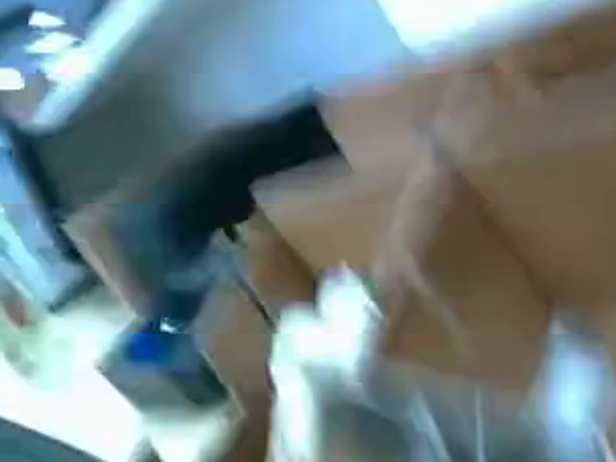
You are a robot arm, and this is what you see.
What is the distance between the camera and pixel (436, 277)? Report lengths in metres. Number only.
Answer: 0.172
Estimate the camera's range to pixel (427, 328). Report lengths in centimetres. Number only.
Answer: 17.1
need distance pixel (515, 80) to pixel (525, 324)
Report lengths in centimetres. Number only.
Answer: 5.1
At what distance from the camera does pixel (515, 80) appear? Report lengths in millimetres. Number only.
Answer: 177
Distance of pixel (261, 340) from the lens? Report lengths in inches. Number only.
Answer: 10.4
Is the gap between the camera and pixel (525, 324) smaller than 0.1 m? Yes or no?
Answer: no
